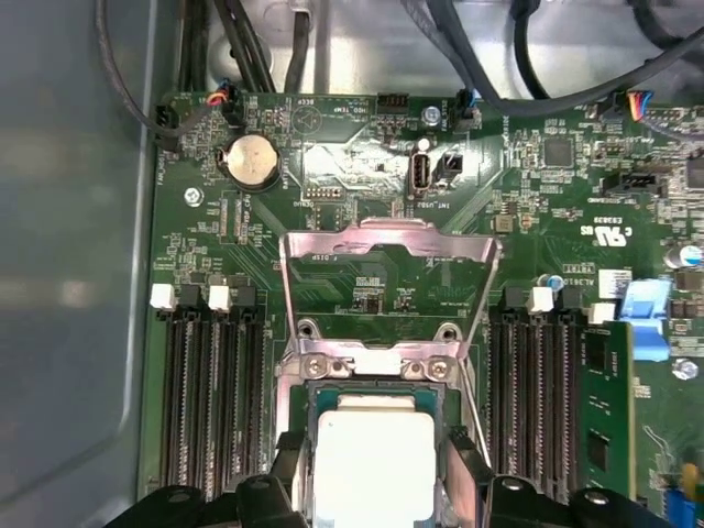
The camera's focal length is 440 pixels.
camera-to-surface at <419, 468> distance: 15 cm
the surface at <316, 83> z distance from camera: 19 cm
the cpu cover @ <385, 233> distance to camera: 17 cm
nearer the camera, the surface at <98, 101> or the surface at <387, 261>: the surface at <98, 101>
the cpu cover @ <385, 233> → the surface at <701, 163> length: 13 cm
real distance the surface at <387, 261> to the surface at <316, 83>: 9 cm
